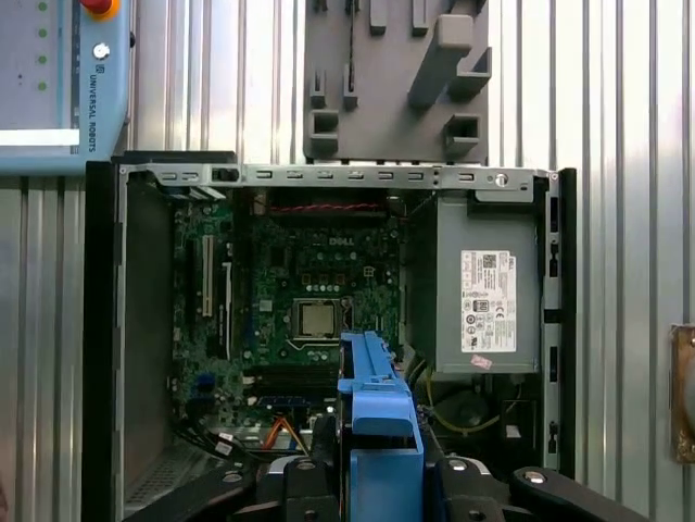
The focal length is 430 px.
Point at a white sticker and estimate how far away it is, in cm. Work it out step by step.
Location: (483, 283)
Endpoints: (488, 250), (488, 351)
Apparent span = 351 − 250 = 101 px
True span ≈ 7.7 cm
Depth = focal length × true span / apparent span = 430 × 7.7 / 101 = 32.8 cm
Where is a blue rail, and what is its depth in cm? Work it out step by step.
Location: (375, 408)
Endpoints: (338, 426), (418, 426)
Apparent span = 418 − 338 = 80 px
True span ≈ 2.5 cm
Depth = focal length × true span / apparent span = 430 × 2.5 / 80 = 13.4 cm
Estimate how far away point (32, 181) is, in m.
0.474
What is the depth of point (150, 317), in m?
0.382
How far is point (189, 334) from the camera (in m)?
0.459
